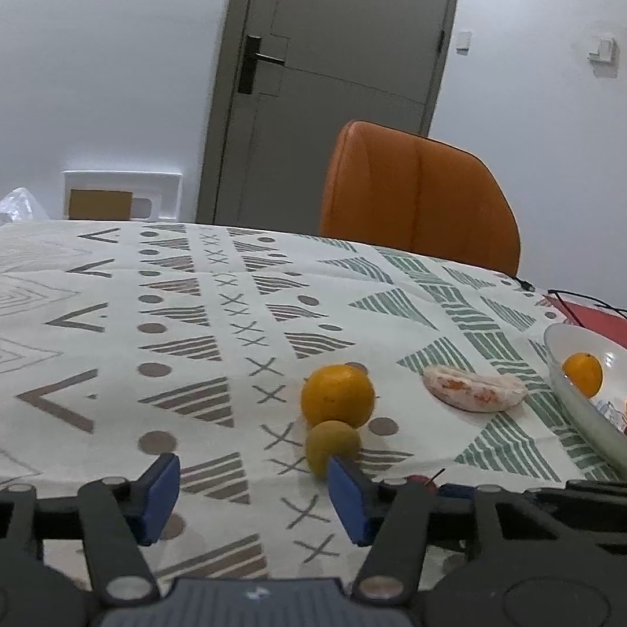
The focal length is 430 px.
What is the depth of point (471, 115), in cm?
125.6
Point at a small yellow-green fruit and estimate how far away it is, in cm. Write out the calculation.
Position in the image: (328, 443)
Endpoints: (306, 462), (352, 428)
Apparent size = √((352 - 306)² + (462 - 428)²) = 57 px
Physical size ≈ 2.7 cm
Distance = focal length · physical size / apparent size = 430 · 2.7 / 57 = 20.4 cm
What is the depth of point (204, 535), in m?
0.167
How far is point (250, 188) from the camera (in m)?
1.607
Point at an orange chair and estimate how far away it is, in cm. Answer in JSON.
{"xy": [420, 196], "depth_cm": 76.7}
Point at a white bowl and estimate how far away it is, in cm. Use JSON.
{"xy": [576, 413], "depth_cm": 24.6}
